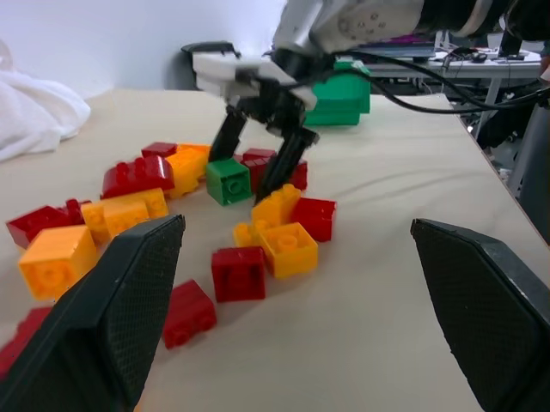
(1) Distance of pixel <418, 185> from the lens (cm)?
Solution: About 34.0 cm.
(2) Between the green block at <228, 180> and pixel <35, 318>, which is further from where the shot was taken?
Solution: The green block at <228, 180> lies farther out.
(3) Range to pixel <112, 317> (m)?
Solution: 0.060 m.
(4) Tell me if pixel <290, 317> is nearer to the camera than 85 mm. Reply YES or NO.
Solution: NO
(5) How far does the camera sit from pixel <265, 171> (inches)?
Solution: The camera is 11.9 in from pixel <265, 171>.
